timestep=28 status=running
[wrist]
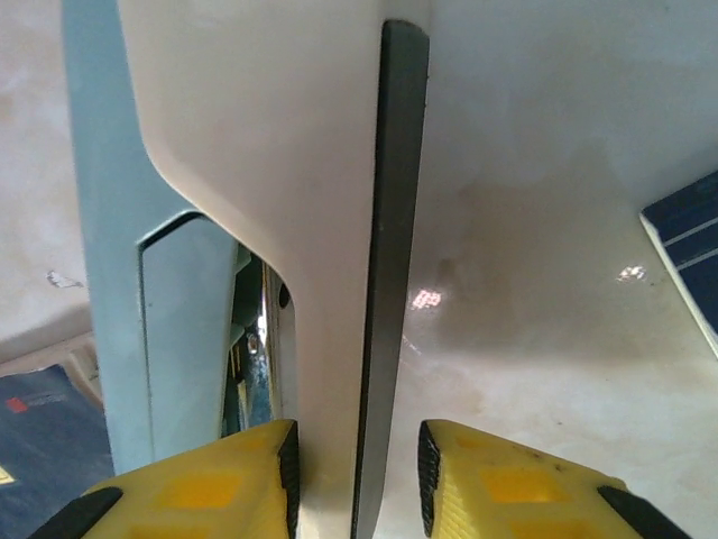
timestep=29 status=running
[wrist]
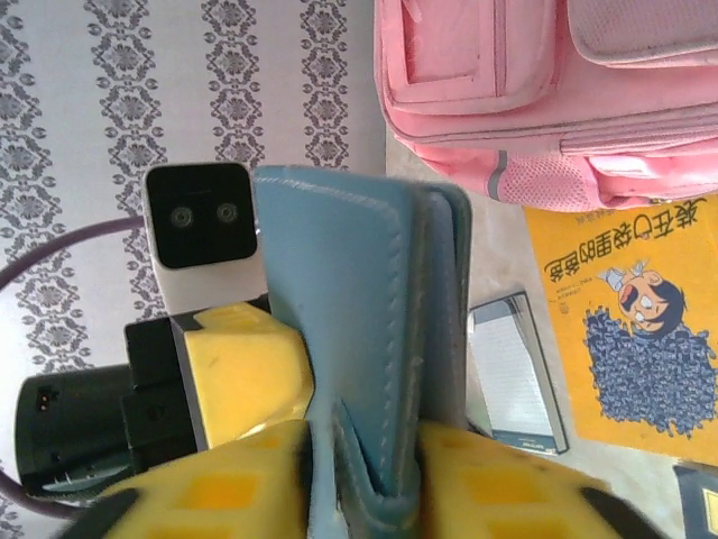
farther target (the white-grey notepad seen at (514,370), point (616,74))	The white-grey notepad seen at (514,370).
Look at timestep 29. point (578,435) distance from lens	357mm.
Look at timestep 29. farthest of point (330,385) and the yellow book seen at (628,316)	The yellow book seen at (628,316).
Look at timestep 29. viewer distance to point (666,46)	180mm.
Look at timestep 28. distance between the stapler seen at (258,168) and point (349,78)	16mm.
